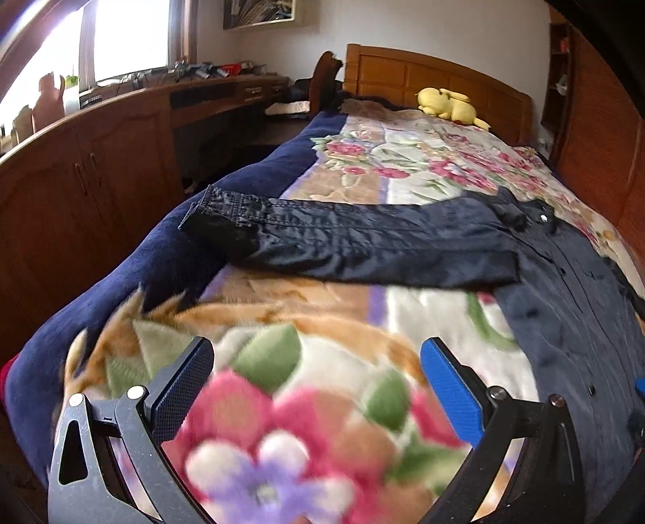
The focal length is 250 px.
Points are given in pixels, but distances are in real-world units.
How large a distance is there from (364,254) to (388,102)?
4.772ft

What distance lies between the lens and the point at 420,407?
0.450ft

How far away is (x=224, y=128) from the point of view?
1105 mm

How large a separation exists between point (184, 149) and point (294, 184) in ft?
2.828

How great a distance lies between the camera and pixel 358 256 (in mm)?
249

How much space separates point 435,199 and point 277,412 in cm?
39.6

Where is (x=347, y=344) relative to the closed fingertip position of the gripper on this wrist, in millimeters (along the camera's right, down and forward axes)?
(23, 19, 47)

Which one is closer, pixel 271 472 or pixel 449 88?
pixel 271 472

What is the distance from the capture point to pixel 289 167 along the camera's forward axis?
43.4 centimetres

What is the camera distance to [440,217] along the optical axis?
12.02 inches

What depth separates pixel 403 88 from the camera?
48.96 inches

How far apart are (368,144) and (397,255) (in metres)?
0.538

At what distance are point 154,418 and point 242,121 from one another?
1.524m

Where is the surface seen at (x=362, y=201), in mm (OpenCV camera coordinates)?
(67, -104, 352)

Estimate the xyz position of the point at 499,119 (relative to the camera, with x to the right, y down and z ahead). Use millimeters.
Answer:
(1281, -1075, 1144)

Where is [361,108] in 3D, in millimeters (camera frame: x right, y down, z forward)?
(243, -892, 1127)

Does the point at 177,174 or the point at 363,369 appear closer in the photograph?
the point at 363,369

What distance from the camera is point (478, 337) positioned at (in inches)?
7.19

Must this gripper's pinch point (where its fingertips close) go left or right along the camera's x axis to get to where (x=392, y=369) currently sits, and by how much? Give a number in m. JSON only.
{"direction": "right", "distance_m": 0.053}

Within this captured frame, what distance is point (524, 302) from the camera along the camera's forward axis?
198 mm

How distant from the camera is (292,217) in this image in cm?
28.6

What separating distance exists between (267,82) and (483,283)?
5.168ft

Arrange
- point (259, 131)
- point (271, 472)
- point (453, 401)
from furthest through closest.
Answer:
point (259, 131) → point (271, 472) → point (453, 401)

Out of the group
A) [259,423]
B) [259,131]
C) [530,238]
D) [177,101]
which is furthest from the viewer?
[259,131]

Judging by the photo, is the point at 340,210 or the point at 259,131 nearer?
the point at 340,210

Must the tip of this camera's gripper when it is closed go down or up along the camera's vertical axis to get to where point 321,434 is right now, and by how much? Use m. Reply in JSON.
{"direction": "down", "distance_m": 0.060}

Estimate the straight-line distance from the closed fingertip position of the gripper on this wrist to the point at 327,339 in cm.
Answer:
5.3
